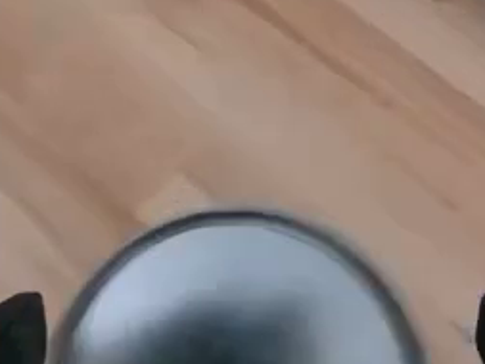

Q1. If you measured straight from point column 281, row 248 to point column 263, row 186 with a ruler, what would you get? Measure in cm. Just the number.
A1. 11.1

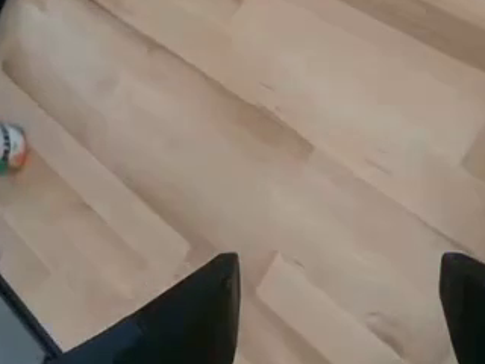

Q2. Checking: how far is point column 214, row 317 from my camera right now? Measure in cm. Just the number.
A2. 8.1

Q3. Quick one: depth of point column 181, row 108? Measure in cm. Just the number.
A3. 48.3

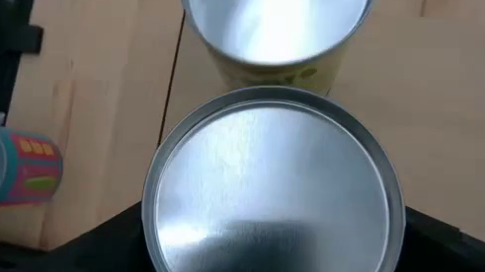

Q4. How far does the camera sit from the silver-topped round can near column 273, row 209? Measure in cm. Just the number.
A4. 7.8

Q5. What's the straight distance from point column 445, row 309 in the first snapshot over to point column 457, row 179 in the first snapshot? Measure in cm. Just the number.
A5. 4.9

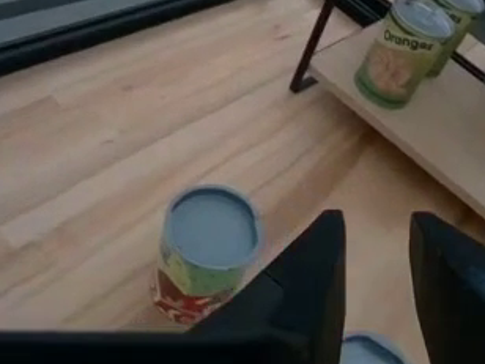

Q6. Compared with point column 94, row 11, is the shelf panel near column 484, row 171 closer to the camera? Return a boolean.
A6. true

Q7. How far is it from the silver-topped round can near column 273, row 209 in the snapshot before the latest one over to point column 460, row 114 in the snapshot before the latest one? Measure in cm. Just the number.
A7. 17.1

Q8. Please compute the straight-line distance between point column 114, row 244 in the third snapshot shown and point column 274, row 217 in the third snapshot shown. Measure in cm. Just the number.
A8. 3.7

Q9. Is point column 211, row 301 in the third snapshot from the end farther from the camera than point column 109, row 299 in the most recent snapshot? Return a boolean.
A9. false

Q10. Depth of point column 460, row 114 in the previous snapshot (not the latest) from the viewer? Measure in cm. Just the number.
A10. 19.3

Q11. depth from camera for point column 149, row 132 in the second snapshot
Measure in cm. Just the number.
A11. 50.3

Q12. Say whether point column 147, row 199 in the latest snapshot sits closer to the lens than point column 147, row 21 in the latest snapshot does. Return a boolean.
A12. true

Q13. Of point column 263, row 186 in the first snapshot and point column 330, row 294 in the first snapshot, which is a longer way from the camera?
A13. point column 263, row 186 in the first snapshot

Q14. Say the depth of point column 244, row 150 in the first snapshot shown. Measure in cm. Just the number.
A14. 23.2

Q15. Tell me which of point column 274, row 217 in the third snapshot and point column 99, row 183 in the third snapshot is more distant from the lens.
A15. point column 99, row 183 in the third snapshot

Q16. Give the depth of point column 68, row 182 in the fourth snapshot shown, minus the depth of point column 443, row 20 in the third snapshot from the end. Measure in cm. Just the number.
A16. 8.9

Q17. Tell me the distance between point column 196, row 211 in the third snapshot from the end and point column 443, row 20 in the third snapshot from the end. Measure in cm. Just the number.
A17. 26.6

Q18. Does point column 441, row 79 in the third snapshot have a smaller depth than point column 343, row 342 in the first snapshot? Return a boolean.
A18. false

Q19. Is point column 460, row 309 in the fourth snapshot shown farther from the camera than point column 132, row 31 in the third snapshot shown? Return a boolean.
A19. false

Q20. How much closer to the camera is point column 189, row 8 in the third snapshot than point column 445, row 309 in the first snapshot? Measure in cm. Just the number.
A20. 10.5

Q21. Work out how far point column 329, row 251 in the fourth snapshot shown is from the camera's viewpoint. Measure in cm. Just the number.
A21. 8.3

